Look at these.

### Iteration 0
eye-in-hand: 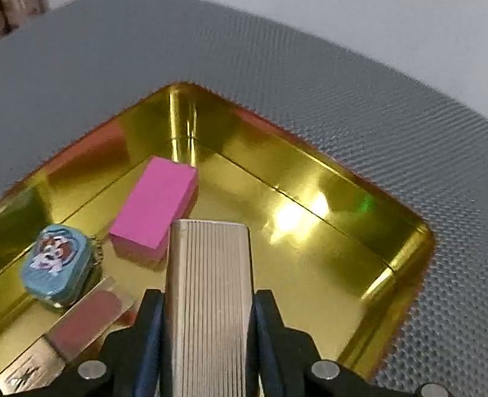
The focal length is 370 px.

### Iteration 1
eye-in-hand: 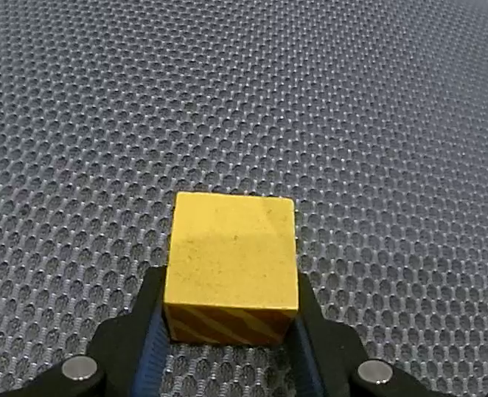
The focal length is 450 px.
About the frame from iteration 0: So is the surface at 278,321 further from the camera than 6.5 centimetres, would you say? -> yes
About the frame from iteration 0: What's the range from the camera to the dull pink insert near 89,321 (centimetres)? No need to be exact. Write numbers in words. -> seventeen centimetres
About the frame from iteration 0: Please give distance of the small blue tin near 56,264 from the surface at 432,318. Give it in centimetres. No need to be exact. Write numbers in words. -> twenty-three centimetres
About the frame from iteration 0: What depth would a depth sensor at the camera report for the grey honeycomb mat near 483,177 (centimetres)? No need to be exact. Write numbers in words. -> twenty-eight centimetres
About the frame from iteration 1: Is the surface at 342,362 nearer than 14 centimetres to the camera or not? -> yes
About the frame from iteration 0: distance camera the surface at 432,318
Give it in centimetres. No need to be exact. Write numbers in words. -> twenty-one centimetres
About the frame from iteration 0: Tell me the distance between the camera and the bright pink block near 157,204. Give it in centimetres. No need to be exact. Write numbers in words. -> twenty-two centimetres
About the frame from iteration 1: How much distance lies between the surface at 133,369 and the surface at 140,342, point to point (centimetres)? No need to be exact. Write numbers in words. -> one centimetre
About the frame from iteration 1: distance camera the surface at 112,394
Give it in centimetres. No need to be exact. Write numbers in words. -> eight centimetres
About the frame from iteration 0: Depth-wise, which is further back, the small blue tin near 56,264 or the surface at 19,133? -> the surface at 19,133
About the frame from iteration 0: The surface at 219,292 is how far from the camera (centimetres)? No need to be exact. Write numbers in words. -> eleven centimetres
